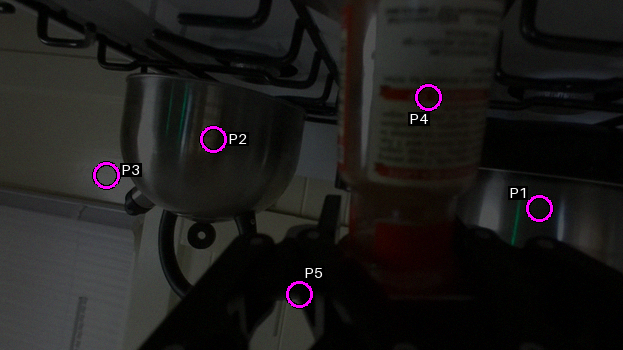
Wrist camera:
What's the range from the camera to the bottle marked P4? The depth of the bottle marked P4 is 9.4 cm.
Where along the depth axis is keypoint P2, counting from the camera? From the viewpoint of this photo, keypoint P2 is 33.1 cm away.
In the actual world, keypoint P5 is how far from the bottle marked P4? Taking depth into account, keypoint P5 and the bottle marked P4 are 7.6 cm apart.
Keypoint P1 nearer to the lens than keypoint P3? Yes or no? yes
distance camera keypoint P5 From the lens, keypoint P5 is about 12.2 cm away.
